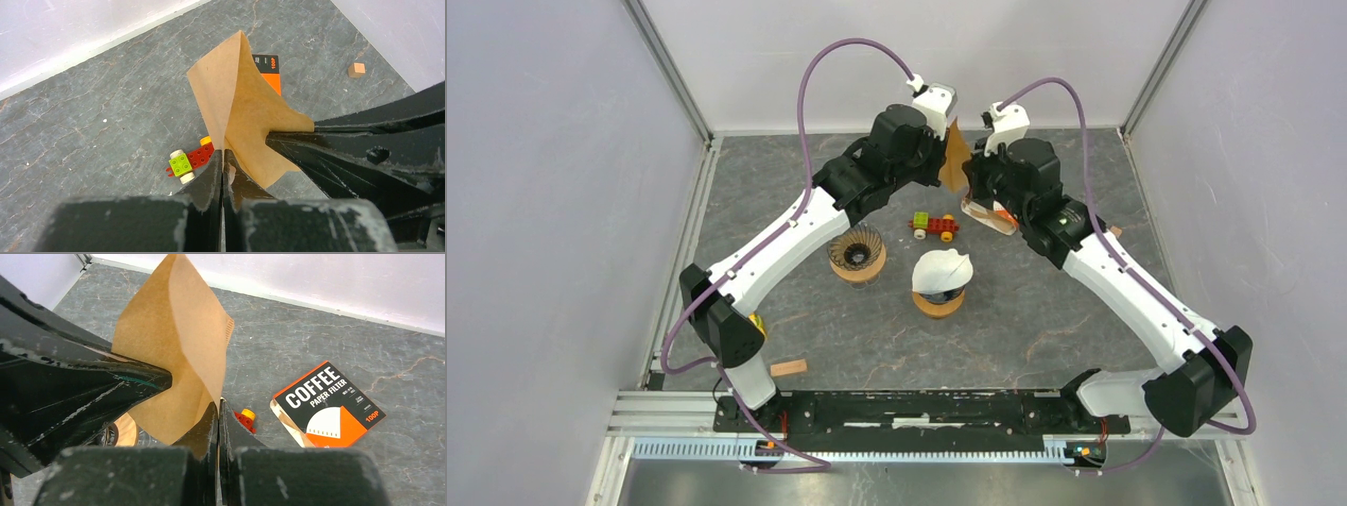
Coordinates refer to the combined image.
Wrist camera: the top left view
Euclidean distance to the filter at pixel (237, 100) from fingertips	3.7 cm
